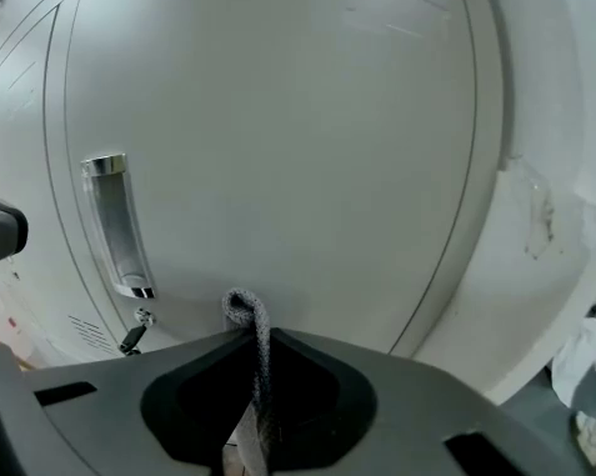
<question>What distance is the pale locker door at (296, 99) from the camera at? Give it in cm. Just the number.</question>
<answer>7.3</answer>
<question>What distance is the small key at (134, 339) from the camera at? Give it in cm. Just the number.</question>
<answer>11.1</answer>
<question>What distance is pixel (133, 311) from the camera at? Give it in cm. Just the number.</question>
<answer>11.9</answer>
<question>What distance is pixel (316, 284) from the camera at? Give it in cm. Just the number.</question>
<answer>11.7</answer>
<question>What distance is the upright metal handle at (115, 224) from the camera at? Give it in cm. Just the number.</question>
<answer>8.7</answer>
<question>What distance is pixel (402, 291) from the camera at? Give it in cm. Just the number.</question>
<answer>12.7</answer>
